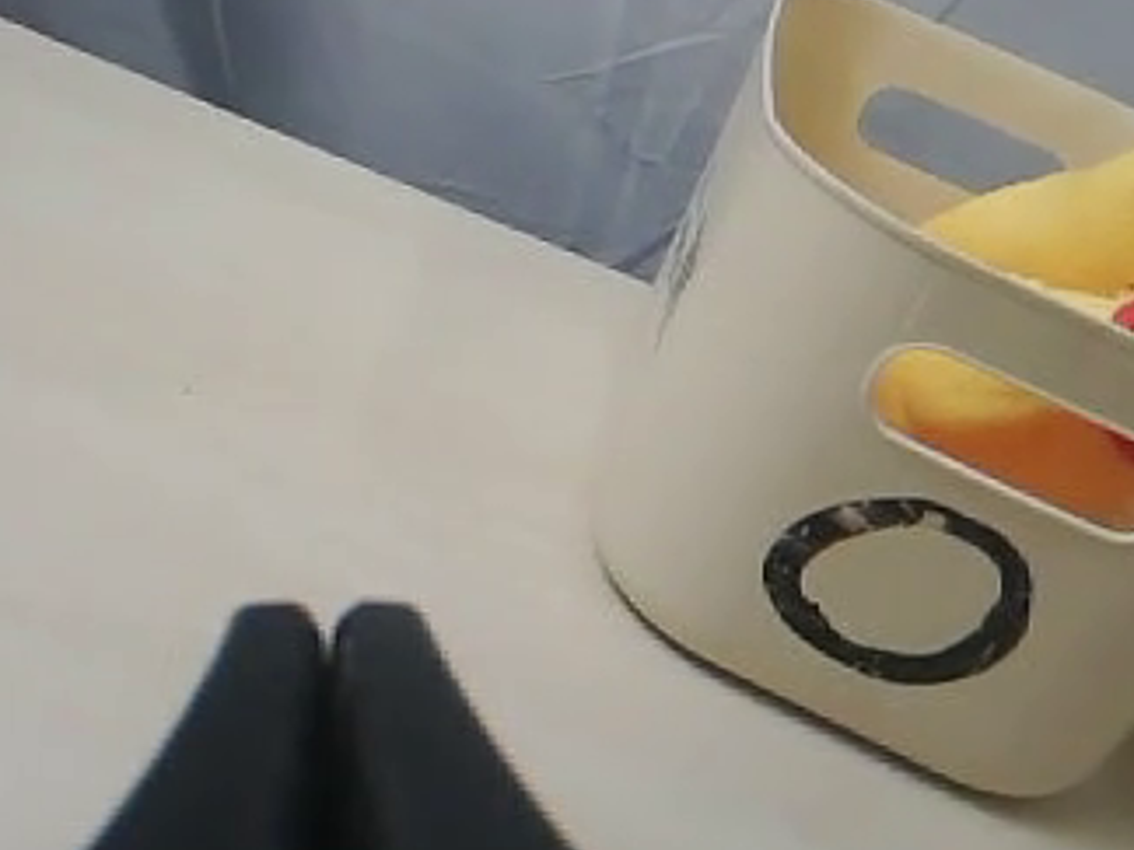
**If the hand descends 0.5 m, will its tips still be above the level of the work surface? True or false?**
false

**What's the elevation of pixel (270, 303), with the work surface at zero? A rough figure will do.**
roughly 0.00 m

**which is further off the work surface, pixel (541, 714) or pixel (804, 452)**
pixel (804, 452)

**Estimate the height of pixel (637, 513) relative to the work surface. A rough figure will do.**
roughly 0.03 m

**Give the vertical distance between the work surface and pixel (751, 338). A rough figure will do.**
roughly 0.10 m

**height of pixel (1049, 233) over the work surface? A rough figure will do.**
roughly 0.12 m

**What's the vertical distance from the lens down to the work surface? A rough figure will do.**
roughly 0.28 m

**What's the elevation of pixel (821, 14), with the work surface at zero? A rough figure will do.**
roughly 0.14 m

